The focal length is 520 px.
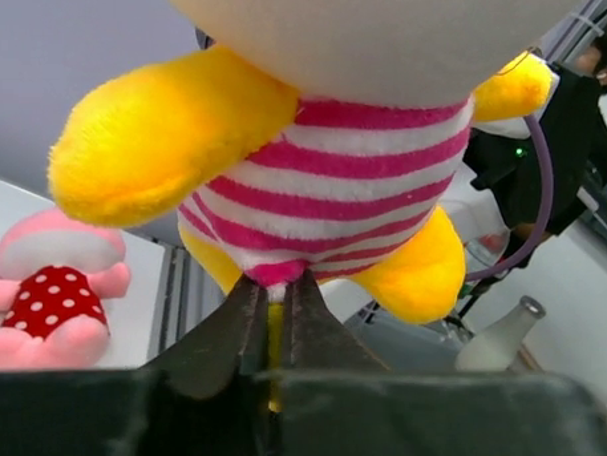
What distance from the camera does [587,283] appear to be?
224.4cm

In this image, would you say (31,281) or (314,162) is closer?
(314,162)

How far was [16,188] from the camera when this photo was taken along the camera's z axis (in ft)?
2.070

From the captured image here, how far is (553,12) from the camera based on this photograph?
0.084 m

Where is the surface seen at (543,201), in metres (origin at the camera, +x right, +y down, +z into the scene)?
(0.180, -0.020, 0.388)

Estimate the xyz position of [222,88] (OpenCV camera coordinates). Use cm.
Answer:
(-1.4, -2.4, 8.9)

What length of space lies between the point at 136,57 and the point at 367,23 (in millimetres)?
609

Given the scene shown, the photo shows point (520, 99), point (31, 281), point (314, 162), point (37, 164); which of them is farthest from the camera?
point (37, 164)

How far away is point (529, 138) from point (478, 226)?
7.8cm

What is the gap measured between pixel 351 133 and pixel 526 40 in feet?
0.115

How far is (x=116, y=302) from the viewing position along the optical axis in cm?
55.7

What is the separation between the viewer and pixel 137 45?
615 mm

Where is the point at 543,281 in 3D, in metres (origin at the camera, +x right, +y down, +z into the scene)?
(1.110, 0.244, 2.399)

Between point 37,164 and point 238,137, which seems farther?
point 37,164

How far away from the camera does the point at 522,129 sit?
0.375 m

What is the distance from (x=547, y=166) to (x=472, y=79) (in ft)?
1.021

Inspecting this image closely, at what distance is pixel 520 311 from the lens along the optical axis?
2.566ft

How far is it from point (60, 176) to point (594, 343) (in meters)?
2.457

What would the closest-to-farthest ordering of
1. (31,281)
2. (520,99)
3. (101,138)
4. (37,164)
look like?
(101,138)
(520,99)
(31,281)
(37,164)

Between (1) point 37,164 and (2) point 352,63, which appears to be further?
(1) point 37,164

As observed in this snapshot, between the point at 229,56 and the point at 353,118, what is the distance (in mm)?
27

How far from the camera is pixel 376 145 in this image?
105 mm

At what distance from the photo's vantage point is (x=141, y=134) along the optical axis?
0.077 metres
